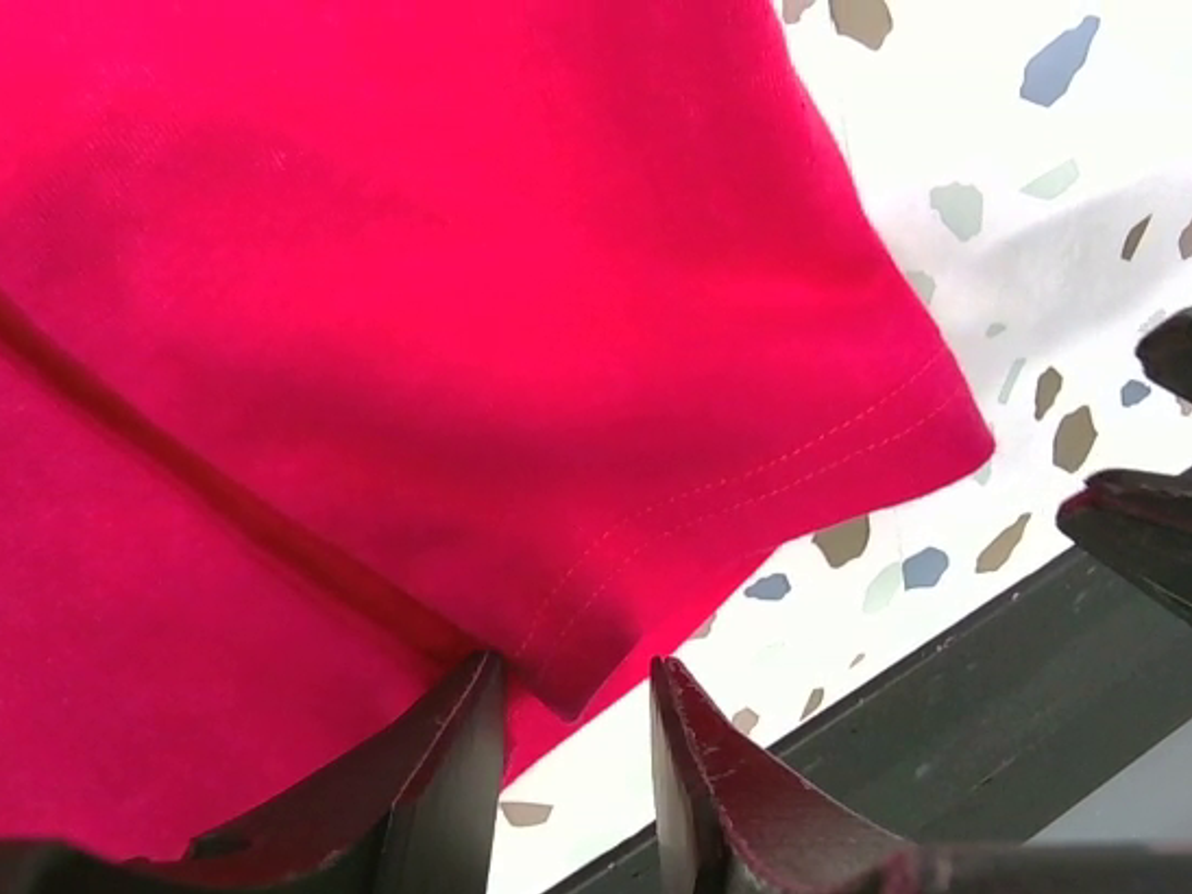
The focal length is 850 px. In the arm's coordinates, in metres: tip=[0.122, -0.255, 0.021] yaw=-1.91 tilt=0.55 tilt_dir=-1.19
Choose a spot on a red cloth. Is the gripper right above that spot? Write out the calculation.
Red cloth: at (513, 299)
Spot straight below the gripper: (555, 642)
Gap right in the image: about -0.004 m
Gap up in the image: about 0.062 m
Image right, in the arm's axes = (cos(yaw), sin(yaw)) = (cos(-1.91), sin(-1.91)) = (-0.333, -0.943)
Image up, in the arm's axes = (-sin(yaw), cos(yaw)) = (0.943, -0.333)
Move = gap right * image right + gap up * image up = -0.004 * (-0.333, -0.943) + 0.062 * (0.943, -0.333) = (0.060, -0.017) m
New position = tip + move = (0.122, -0.255) + (0.060, -0.017) = (0.182, -0.272) m
Length of the move = sqrt(0.060^2 + (-0.017)^2) = 0.062 m
Lined up (within 0.02 m)? 0.062 >= 0.02, so no
